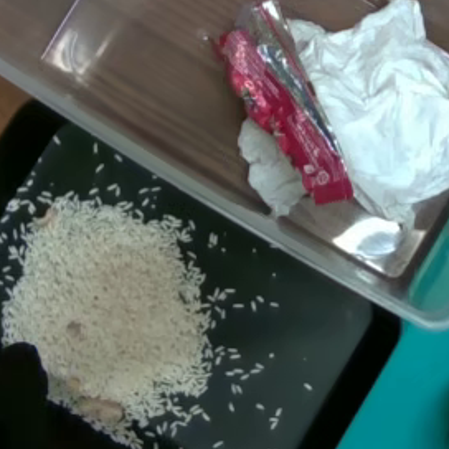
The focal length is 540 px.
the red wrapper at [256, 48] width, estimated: 0.039 meters
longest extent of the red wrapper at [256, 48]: 0.126 meters
